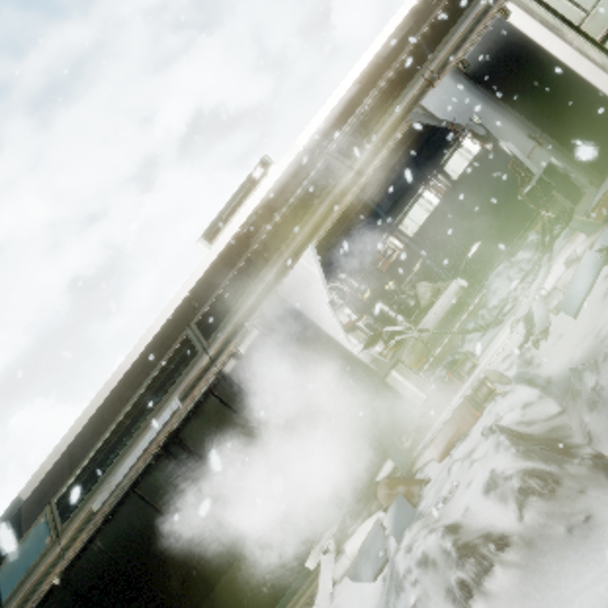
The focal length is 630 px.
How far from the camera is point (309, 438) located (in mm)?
9473

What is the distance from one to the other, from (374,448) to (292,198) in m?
4.08

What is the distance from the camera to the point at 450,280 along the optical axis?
15546 mm

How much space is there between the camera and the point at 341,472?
9317mm

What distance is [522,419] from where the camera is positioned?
6320 millimetres

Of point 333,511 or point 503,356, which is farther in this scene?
point 333,511

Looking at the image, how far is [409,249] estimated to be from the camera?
17.1 meters

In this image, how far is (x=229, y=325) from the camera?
982cm

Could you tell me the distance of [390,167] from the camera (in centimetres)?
1586

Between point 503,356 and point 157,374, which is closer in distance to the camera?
point 503,356

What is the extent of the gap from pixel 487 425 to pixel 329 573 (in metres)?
2.93

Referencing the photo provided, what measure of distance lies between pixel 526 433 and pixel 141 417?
10.8 metres

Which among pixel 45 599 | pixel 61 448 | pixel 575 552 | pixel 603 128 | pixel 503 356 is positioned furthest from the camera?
pixel 61 448

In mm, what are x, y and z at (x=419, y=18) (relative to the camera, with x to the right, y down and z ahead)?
(2168, -5335, 10998)

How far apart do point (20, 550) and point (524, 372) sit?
27.8 feet

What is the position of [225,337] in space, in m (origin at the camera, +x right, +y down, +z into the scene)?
(-1.14, 0.46, 9.77)

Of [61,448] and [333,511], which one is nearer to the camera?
[333,511]

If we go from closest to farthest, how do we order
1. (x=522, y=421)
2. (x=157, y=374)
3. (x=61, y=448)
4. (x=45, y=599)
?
(x=522, y=421)
(x=45, y=599)
(x=157, y=374)
(x=61, y=448)

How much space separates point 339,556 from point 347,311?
323 centimetres

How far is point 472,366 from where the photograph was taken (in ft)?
26.9

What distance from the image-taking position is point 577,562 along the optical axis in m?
4.61

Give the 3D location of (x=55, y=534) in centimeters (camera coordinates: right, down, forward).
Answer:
(-374, 346, 1047)

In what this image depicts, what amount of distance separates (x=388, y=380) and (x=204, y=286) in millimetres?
4346
